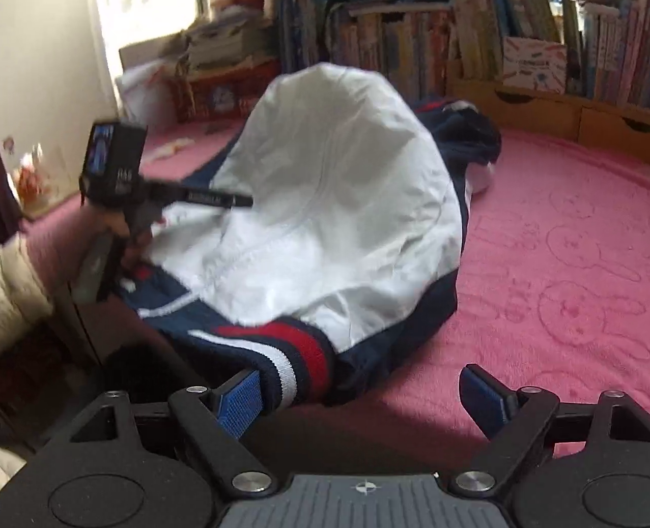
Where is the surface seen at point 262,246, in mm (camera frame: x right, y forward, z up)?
(-59, 358, 16)

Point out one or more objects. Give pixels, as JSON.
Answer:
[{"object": "jacket", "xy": [337, 215]}]

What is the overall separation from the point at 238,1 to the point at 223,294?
770mm

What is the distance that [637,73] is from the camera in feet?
1.443

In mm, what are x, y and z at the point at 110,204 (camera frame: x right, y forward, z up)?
(-199, 311, 56)

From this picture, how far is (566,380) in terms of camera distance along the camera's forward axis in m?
0.207

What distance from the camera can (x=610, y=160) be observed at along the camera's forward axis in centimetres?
47.4

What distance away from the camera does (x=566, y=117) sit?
538 millimetres

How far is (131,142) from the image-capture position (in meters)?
0.307

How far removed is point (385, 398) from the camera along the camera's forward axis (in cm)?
22.3

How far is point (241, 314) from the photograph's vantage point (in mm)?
285

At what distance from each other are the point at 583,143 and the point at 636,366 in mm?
506

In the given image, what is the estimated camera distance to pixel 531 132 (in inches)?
23.08

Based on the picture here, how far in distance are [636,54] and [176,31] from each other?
1.128 metres

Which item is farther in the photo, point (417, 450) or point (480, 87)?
point (480, 87)

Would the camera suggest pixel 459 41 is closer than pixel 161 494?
No

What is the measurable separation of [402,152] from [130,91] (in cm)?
83.9

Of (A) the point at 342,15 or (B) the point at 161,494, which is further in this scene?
(A) the point at 342,15
